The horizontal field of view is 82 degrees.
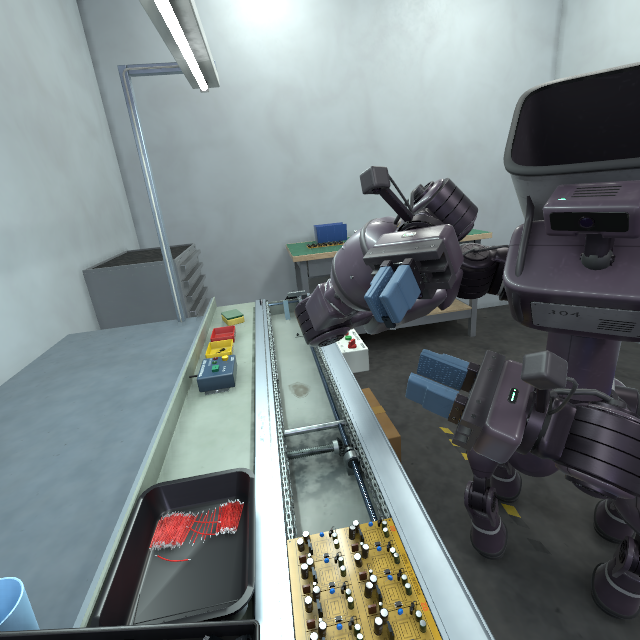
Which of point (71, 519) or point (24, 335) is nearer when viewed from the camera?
point (71, 519)

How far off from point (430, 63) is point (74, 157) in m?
2.472

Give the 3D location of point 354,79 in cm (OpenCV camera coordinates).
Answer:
(25.0, -174.0, 267.1)

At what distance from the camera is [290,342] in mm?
1362

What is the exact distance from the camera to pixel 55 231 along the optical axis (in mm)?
1688

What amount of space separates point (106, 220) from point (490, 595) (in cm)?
259.7

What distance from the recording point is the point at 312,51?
8.443ft

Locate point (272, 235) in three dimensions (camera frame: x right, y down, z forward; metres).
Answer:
(-0.377, -0.671, 2.932)

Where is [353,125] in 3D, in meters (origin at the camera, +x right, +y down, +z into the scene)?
(0.251, -1.458, 2.769)

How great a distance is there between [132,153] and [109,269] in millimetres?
1177

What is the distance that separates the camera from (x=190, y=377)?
968 mm

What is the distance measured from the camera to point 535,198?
739 millimetres

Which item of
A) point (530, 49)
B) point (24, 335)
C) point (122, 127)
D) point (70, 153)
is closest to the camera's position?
point (24, 335)

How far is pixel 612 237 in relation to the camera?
0.611m

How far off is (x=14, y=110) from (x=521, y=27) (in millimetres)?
3281

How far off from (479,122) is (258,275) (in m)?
2.128

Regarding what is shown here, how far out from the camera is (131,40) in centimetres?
239.2

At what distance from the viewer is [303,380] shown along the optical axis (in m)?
1.085

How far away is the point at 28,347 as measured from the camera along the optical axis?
139.3 cm

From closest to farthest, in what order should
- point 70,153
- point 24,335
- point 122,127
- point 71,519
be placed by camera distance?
1. point 71,519
2. point 24,335
3. point 70,153
4. point 122,127

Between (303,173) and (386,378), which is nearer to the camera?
(386,378)

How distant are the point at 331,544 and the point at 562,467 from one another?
30.6cm
